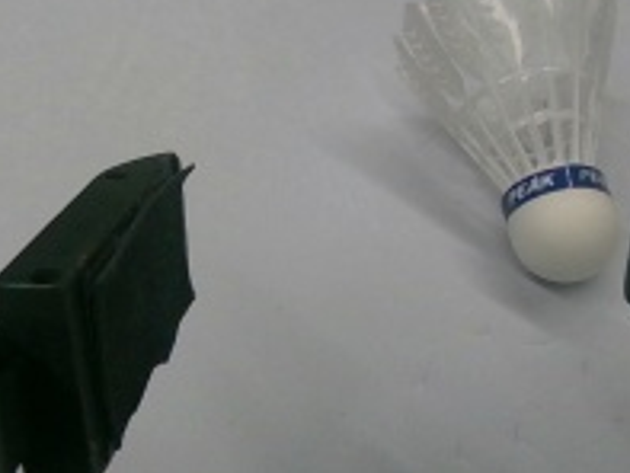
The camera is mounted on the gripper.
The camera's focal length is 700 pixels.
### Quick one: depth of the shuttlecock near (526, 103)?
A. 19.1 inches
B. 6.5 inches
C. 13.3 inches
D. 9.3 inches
B

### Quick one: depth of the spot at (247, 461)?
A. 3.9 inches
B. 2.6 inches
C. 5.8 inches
C

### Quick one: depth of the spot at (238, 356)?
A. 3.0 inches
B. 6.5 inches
B

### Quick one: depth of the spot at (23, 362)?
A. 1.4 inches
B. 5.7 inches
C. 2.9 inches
C

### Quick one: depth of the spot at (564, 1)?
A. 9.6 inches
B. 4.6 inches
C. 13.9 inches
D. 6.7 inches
D

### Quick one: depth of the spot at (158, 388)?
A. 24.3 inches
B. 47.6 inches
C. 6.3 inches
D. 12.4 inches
C

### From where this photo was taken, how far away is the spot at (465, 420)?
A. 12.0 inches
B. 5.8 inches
B

